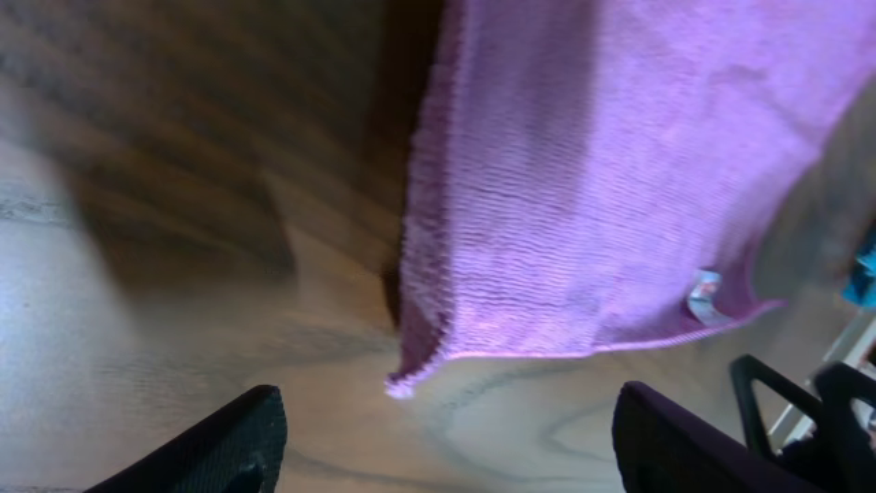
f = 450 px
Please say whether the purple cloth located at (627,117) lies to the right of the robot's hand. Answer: yes
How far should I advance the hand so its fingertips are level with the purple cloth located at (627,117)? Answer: The purple cloth located at (627,117): 99 mm.
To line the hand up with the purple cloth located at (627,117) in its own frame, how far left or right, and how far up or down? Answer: You'd move 70 mm right and 43 mm up.
